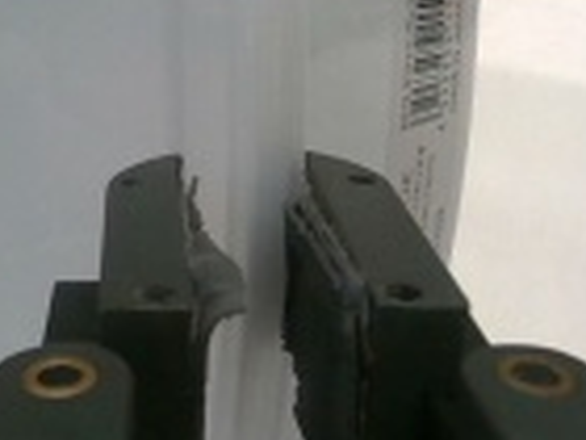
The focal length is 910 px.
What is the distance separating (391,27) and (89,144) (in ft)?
0.161

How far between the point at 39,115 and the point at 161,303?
8.1 cm

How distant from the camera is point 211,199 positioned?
0.365 feet

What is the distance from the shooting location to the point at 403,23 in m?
0.141

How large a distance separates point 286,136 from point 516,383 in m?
0.045

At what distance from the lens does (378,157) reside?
0.147 m

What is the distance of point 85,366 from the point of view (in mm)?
71

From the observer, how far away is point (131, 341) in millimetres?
77

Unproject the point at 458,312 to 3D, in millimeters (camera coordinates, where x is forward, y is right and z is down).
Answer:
(79, 13, 8)

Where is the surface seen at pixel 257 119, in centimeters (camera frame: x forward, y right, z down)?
(10.4, -0.4, -1.2)

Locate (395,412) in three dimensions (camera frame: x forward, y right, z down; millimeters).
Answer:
(82, 8, 17)

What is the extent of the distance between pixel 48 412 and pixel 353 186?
4.8cm

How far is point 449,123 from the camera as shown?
0.169 metres

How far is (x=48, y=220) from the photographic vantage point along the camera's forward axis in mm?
157

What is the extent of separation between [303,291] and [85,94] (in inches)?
2.23

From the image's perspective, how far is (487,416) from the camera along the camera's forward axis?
0.227ft

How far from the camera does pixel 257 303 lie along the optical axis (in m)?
0.115

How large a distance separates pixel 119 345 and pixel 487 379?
3.0 centimetres
